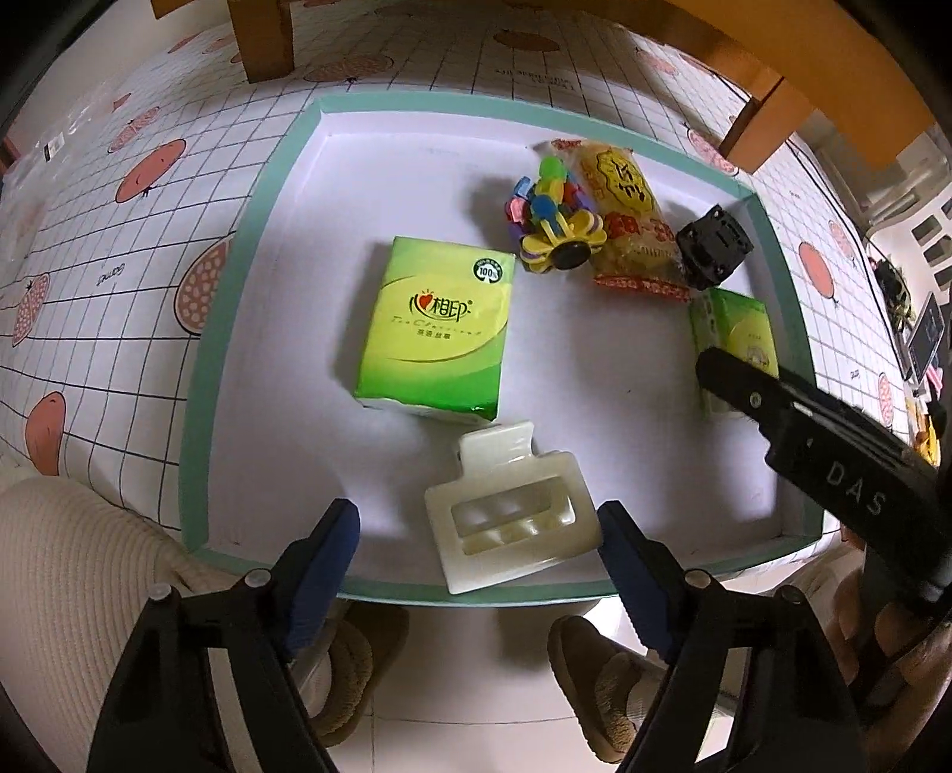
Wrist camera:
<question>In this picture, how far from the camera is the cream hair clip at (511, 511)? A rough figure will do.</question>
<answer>about 11 cm</answer>
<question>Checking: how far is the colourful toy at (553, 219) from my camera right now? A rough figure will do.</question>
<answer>about 12 cm</answer>
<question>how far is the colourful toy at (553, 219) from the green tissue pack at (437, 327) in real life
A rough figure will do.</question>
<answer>about 6 cm</answer>
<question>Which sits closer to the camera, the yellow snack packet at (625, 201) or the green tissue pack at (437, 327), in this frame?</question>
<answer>the green tissue pack</answer>
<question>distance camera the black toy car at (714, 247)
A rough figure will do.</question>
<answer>about 15 cm</answer>
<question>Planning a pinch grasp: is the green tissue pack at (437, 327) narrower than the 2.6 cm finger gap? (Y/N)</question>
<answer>N</answer>
